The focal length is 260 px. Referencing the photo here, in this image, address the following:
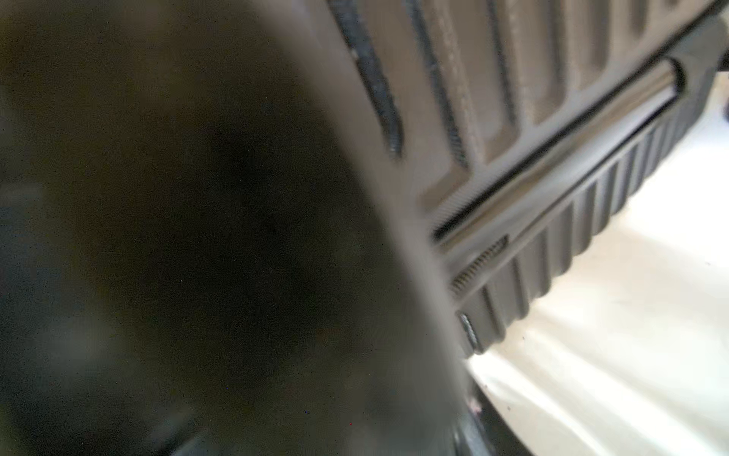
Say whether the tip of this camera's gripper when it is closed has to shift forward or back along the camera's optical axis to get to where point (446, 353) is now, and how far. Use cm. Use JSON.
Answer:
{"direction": "back", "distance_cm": 2.0}

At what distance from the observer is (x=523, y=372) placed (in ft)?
0.507

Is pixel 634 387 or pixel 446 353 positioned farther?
pixel 634 387

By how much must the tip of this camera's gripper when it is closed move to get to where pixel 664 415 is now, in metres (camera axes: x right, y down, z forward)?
(0.139, 0.033, 0.024)

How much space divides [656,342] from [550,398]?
6.2 cm

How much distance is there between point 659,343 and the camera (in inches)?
5.34

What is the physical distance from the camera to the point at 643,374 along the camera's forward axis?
5.16 inches

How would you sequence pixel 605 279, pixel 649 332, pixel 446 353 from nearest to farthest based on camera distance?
pixel 446 353
pixel 649 332
pixel 605 279

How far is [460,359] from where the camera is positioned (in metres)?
0.080

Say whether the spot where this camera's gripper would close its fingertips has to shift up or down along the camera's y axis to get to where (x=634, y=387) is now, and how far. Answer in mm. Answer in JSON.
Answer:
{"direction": "down", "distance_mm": 26}

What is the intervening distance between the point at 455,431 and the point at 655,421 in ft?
0.387

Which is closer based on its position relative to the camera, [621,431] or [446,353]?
[446,353]

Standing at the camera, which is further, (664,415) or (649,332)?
(649,332)

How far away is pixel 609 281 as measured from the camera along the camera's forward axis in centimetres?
16.3

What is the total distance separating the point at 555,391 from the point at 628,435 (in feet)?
0.096

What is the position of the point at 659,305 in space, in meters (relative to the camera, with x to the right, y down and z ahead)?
(0.168, 0.043, 0.145)

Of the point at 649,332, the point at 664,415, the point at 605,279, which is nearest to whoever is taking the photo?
the point at 664,415

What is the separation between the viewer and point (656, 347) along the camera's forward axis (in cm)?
13.5

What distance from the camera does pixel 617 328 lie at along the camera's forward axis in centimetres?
14.7

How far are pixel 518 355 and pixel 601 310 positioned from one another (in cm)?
5.6

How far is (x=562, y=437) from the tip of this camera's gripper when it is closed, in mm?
117

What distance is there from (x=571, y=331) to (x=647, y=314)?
0.128ft

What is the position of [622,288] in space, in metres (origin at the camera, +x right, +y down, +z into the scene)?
(0.159, 0.036, 0.158)

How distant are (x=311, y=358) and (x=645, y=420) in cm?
16.7

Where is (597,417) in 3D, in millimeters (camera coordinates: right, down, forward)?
(117, 91, 129)

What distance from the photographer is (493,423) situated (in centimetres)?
6.5

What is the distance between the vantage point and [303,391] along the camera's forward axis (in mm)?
83
